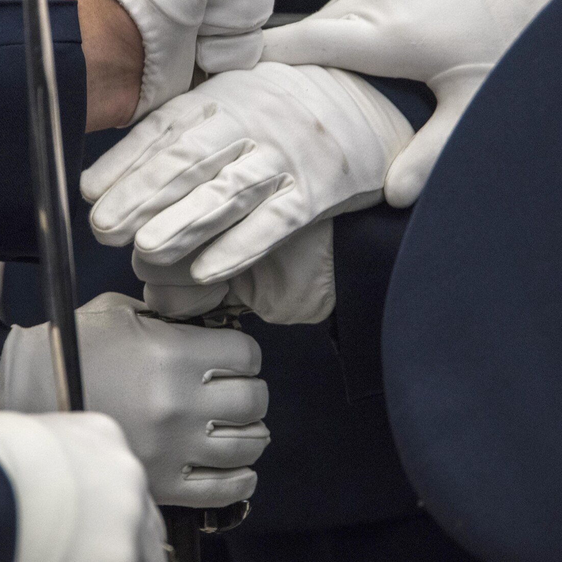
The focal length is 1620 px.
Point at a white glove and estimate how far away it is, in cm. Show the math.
Location: (246, 166)
Endpoints: (90, 218), (401, 115)
Span in pixels = √((401 - 90)² + (218 - 115)²) = 328 px
Actual span ≈ 20.2 cm
Distance from the camera = focal length × actual span / span in pixels = 1620 × 20.2 / 328 = 99.8 cm
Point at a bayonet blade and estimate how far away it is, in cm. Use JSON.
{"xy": [50, 174], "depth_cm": 79.9}
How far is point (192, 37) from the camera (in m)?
1.030
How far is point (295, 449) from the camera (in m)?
1.179
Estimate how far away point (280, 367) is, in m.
1.177
